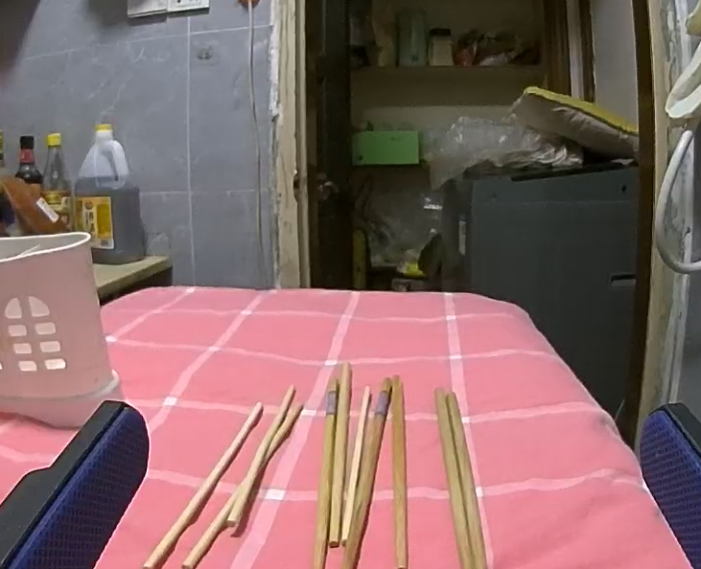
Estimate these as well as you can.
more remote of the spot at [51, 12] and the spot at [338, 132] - The spot at [338, 132].
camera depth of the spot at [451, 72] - 221 centimetres.
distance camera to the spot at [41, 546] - 7 centimetres.
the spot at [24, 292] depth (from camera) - 36 centimetres.
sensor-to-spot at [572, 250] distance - 136 centimetres.
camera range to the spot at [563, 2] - 198 centimetres.
